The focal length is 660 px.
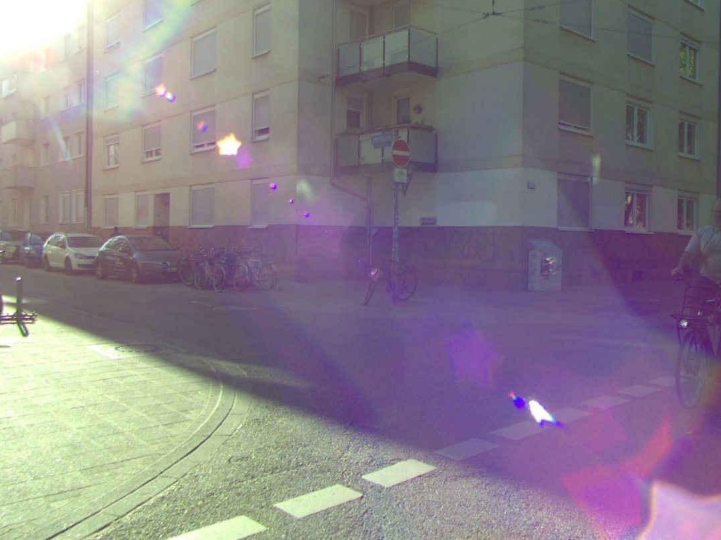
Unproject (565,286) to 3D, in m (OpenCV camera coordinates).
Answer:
(5.61, 0.41, 18.38)

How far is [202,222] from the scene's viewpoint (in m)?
24.5

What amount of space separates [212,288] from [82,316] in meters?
6.01

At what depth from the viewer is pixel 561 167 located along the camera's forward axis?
61.1 feet

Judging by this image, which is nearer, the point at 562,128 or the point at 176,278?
the point at 562,128

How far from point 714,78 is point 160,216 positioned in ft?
74.5

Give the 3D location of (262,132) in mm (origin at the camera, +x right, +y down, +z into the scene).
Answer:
(-3500, -4732, 23172)

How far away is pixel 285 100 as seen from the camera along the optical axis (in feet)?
66.5

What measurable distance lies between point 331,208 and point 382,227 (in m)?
1.84

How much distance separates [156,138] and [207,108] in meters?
4.31

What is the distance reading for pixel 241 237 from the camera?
73.0 feet

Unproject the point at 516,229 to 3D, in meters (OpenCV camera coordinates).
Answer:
(4.13, -1.04, 17.65)

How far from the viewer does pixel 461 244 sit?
62.6ft

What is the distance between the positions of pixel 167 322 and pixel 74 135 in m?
27.6

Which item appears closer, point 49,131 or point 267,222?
point 267,222

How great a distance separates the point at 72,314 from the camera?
11.6 m

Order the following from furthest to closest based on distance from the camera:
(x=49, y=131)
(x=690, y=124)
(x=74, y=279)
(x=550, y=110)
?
(x=49, y=131) > (x=690, y=124) > (x=74, y=279) > (x=550, y=110)

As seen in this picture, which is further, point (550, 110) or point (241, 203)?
point (241, 203)

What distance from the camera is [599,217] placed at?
20085 millimetres

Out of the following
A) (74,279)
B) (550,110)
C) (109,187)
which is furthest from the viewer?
(109,187)

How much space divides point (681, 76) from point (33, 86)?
35.0 metres

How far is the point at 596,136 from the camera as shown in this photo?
65.1ft

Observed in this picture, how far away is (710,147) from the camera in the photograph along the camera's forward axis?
25.5 m
